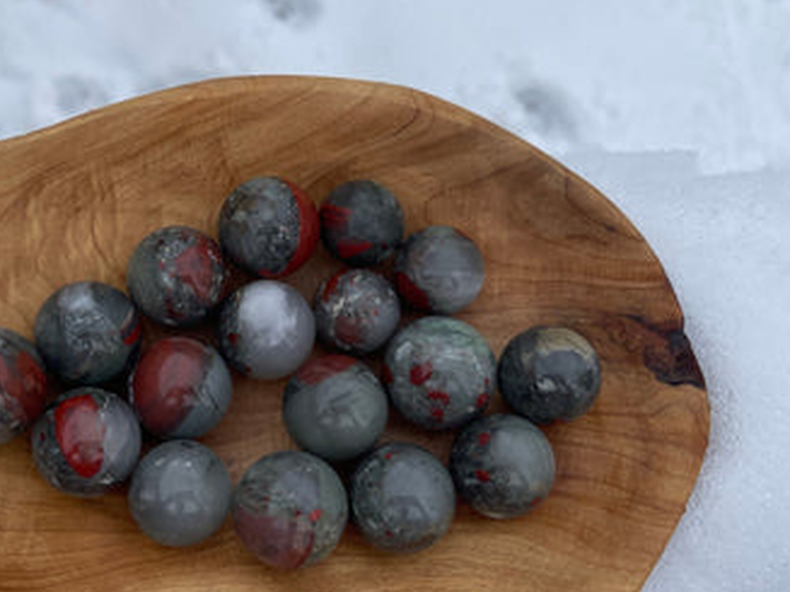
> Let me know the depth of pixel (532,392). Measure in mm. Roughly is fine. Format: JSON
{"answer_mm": 589}
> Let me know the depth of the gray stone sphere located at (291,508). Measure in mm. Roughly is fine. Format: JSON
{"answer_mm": 565}
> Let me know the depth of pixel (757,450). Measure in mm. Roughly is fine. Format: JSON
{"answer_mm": 664}
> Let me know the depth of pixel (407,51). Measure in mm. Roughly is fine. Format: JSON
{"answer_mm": 784}
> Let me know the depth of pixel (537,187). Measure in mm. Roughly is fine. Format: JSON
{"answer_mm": 618}
